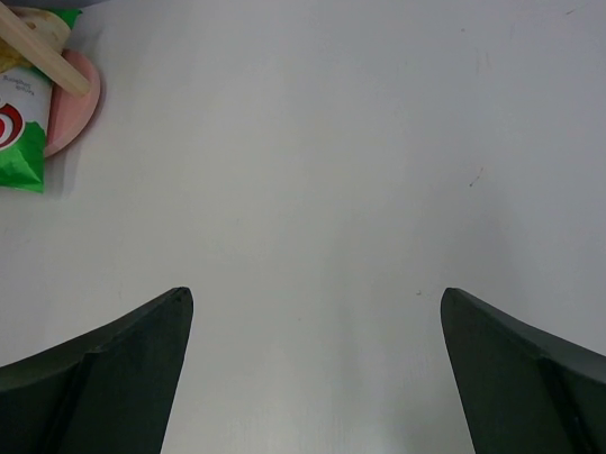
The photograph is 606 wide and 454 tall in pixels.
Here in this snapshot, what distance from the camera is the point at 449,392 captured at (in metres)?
0.37

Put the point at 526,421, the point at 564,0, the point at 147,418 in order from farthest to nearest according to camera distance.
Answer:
the point at 564,0, the point at 147,418, the point at 526,421

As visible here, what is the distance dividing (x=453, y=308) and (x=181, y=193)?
44.3cm

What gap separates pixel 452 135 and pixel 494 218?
101mm

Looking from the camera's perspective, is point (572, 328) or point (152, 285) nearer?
point (572, 328)

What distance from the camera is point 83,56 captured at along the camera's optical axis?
0.63 meters

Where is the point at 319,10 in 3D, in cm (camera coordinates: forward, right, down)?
(57.3, 2.2, -27.9)

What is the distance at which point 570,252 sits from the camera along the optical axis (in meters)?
0.38

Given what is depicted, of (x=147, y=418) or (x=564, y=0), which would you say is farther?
(x=564, y=0)

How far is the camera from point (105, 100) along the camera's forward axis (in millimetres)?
628

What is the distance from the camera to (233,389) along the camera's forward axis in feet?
1.39

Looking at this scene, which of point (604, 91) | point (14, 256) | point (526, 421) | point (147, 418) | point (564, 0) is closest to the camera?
point (526, 421)

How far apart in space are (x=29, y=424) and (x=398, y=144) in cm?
44.2

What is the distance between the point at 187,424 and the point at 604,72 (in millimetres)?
541

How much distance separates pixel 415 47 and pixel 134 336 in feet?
1.62

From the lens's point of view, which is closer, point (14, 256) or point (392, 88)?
point (392, 88)

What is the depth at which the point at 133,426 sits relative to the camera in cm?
10.4

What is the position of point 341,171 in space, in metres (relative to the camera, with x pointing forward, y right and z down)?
(0.476, 0.041, -0.060)

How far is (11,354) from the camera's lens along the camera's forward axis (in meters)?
0.52

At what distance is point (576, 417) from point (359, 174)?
0.41 m

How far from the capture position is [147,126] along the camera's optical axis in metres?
0.59

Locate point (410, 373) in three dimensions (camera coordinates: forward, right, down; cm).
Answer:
(38.2, 9.6, 13.0)

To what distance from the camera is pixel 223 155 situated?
531 millimetres
